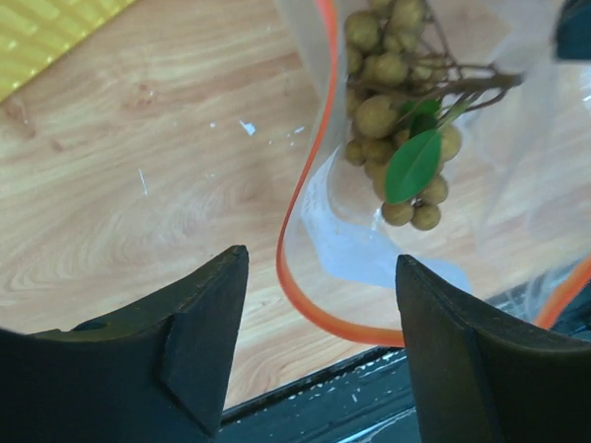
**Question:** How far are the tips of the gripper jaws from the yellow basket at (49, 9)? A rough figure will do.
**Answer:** 0.21m

